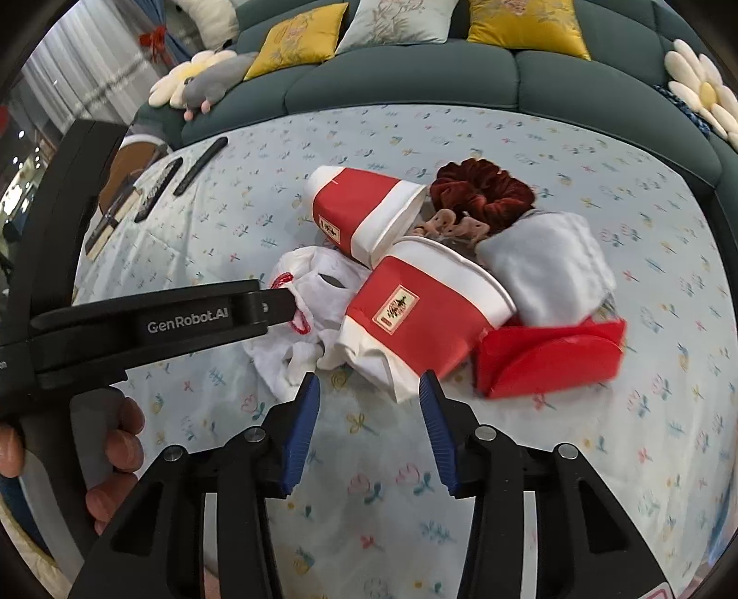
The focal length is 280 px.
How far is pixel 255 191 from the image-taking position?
1.026 ft

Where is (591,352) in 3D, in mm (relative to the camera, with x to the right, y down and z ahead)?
(115, 22, 116)

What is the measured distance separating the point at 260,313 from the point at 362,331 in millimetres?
73

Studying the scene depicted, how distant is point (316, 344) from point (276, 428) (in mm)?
98

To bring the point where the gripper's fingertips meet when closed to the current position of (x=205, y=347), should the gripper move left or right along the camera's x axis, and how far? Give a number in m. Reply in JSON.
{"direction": "left", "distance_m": 0.054}

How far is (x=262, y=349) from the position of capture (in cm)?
19.5

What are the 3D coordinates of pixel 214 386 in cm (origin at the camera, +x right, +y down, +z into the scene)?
(-12.7, 6.2, 20.2)

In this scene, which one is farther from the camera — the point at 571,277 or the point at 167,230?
the point at 167,230

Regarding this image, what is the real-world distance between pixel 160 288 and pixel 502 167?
1.353 ft

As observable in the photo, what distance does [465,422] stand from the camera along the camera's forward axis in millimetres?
85

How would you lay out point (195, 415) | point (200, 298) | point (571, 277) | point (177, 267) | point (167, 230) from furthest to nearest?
point (167, 230), point (177, 267), point (195, 415), point (571, 277), point (200, 298)

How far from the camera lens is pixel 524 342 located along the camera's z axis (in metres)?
0.13

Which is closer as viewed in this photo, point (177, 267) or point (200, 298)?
point (200, 298)

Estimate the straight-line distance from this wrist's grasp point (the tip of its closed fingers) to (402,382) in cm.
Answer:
1.9

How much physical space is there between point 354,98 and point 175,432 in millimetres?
846

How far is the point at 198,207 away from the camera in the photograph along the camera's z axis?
342 millimetres

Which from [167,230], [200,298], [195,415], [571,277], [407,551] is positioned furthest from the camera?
[167,230]

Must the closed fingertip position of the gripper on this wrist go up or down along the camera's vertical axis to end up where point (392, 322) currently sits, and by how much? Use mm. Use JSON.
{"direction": "up", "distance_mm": 29}

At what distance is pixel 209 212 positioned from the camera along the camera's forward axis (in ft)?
1.06

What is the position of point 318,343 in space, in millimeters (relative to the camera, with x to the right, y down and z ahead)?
(-34, 22, 182)

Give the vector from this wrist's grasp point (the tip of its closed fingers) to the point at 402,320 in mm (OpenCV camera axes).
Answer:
(17, -31, 33)

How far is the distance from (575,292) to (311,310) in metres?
0.18

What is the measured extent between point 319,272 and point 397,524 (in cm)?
18.0

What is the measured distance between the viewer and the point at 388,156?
283 millimetres

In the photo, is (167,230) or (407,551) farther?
(167,230)

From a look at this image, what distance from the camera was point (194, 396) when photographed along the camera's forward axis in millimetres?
203

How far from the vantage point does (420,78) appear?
1.817 feet
